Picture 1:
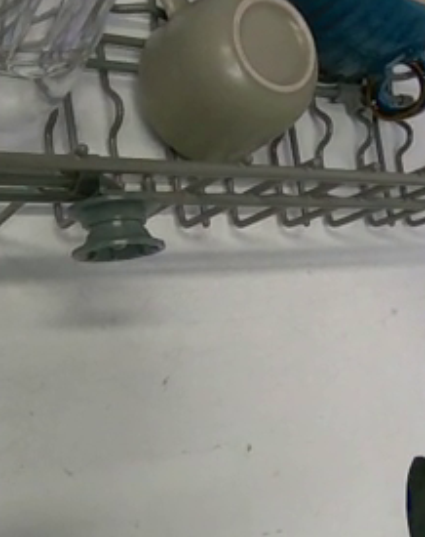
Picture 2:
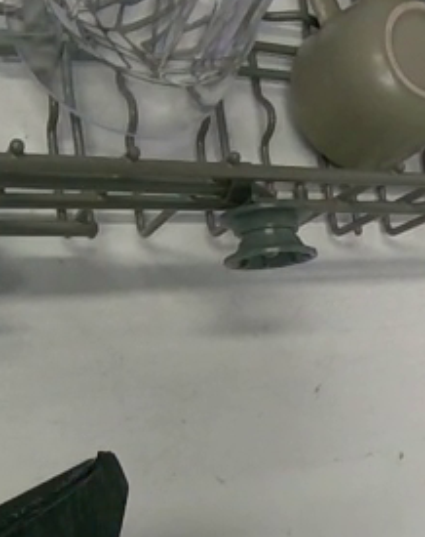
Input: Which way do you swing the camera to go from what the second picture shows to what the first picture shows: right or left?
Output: right
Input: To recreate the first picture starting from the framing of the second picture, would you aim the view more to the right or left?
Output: right
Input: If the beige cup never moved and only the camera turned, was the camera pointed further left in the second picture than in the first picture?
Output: yes
